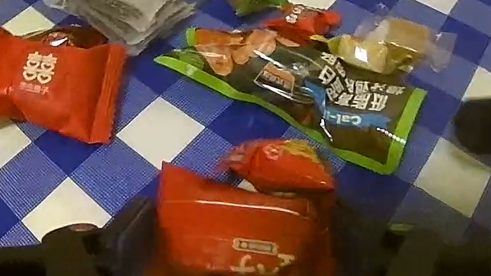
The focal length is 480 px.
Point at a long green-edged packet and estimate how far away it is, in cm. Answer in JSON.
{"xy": [363, 114], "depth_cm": 18.1}
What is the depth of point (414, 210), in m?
0.172
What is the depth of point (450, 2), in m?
0.253
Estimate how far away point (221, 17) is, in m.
0.246
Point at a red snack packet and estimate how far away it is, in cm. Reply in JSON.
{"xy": [62, 88], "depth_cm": 19.0}
